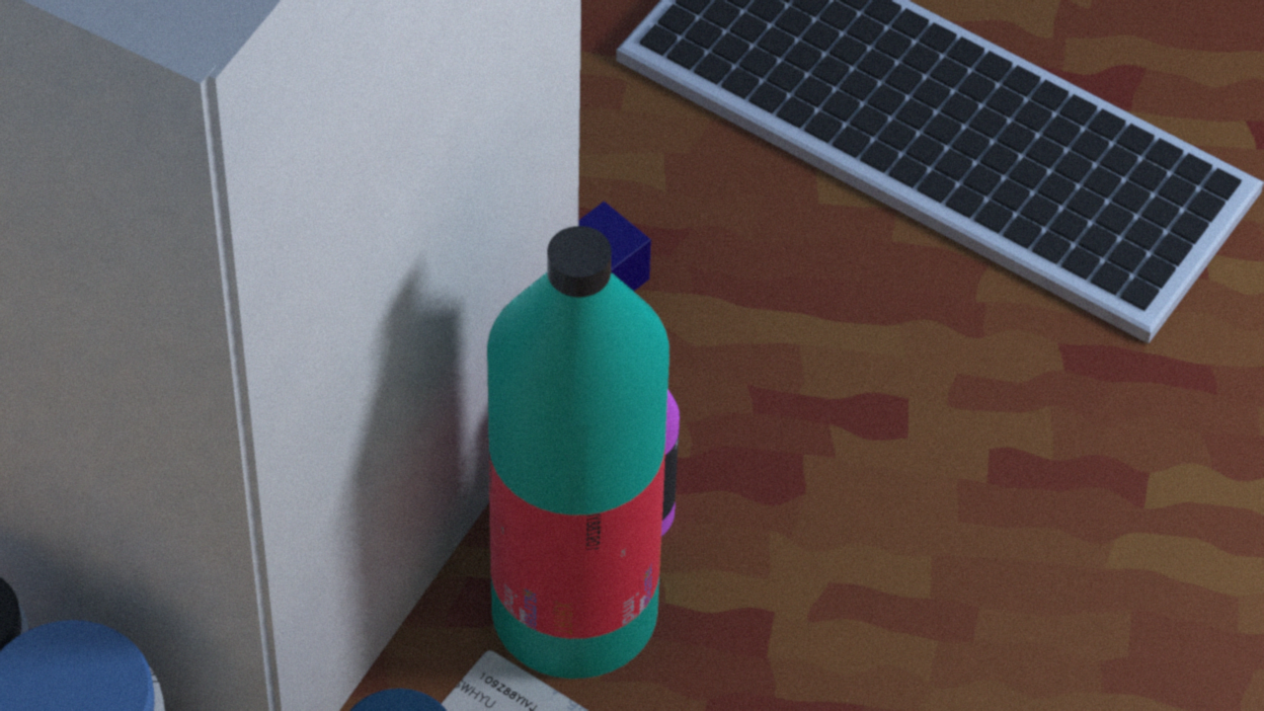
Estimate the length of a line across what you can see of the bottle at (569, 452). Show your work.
Actual span ≈ 8.6 cm
Edge pixels: (489, 452), (665, 452)
Apparent span = 665 − 489 = 176 px
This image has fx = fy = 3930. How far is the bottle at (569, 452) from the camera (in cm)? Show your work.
Distance = focal length × actual span / apparent span = 3930 × 8.6 / 176 = 192.0 cm
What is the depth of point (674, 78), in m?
2.28
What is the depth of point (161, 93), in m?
1.58
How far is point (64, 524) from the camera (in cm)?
191.7
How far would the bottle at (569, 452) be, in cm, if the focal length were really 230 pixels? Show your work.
Distance = focal length × actual span / apparent span = 230 × 8.6 / 176 = 11.2 cm
